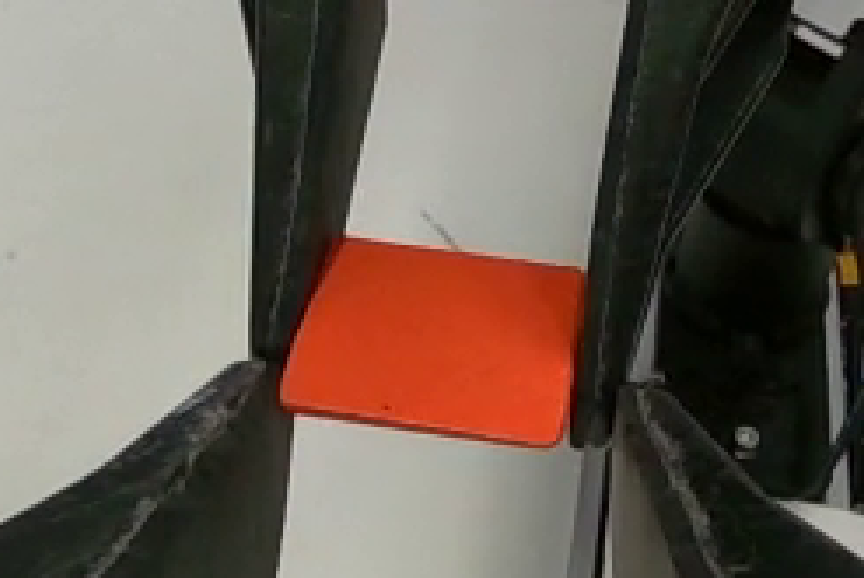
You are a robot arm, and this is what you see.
the cube at (438, 390) how wide
Use cm.

2.9 centimeters

depth of the cube at (438, 390)
Use cm.

14.4 centimeters

